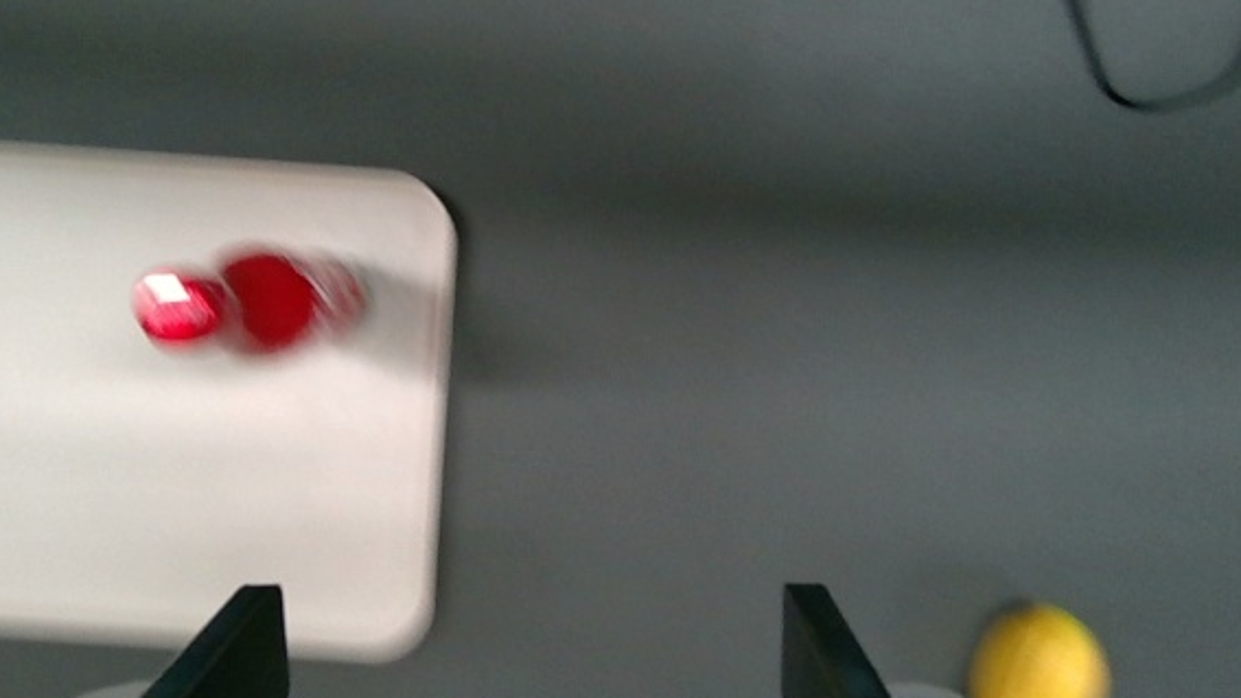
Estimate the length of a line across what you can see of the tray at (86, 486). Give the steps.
Actual size ≈ 27.5 cm
Edge pixels: (131, 643), (166, 157)
Size in pixels = √((166 − 131)² + (643 − 157)²) = 487 px
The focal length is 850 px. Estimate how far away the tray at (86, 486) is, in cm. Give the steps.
Depth = focal length × actual size / size in pixels = 850 × 27.5 / 487 = 48.0 cm
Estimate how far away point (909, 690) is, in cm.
48.0
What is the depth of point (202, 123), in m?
0.469
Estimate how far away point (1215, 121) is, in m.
0.480
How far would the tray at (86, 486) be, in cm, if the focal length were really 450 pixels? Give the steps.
Depth = focal length × actual size / size in pixels = 450 × 27.5 / 487 = 25.4 cm
